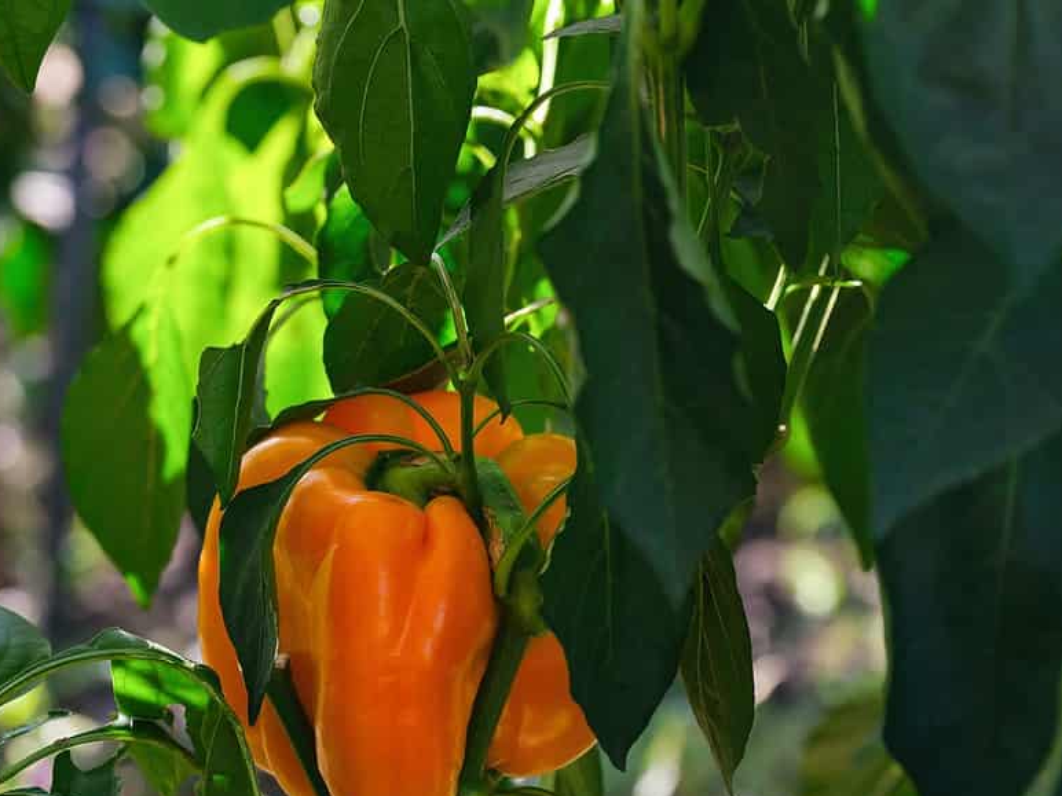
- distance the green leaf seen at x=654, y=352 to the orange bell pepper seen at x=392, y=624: 161 mm.
